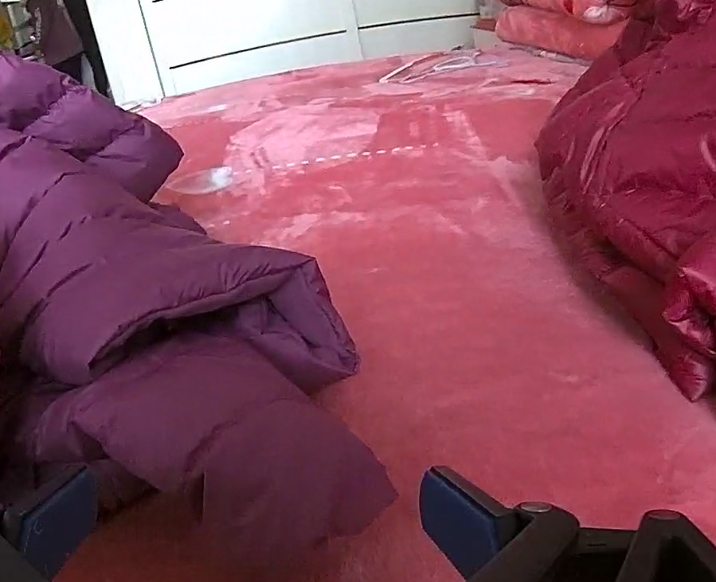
Point (x=612, y=458) vs point (x=557, y=346): is the first one nearer the camera? Answer yes or no.

Yes.

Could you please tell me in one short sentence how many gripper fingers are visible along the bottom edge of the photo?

There are two gripper fingers visible.

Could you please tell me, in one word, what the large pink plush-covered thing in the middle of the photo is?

Bed

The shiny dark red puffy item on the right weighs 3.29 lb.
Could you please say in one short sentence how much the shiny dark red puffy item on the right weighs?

It weighs 3.29 lb.

How far off is point (x=645, y=545) from whoever took this picture? Give it in metres.

0.077

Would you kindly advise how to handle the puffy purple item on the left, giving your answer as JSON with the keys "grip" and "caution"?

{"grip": "Pinch a thick fold of the quilted fabric and lift slowly", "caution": "Avoid snagging or tearing the smooth outer fabric"}

Which one's nearer, the pink plush bed at (x=453, y=337) or point (x=584, y=438)?

point (x=584, y=438)

